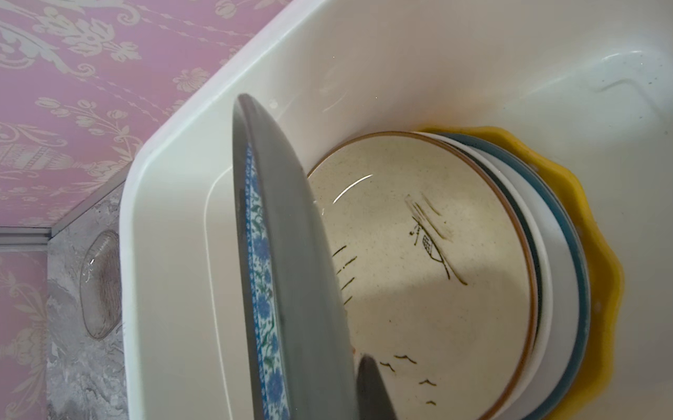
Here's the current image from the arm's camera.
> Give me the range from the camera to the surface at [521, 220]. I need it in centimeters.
18.9 centimeters
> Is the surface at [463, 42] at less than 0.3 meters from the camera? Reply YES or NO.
YES
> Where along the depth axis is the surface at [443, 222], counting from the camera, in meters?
0.222 meters
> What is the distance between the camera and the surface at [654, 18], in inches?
7.7 inches
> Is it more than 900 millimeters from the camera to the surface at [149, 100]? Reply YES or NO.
NO
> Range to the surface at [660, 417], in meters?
0.212 meters
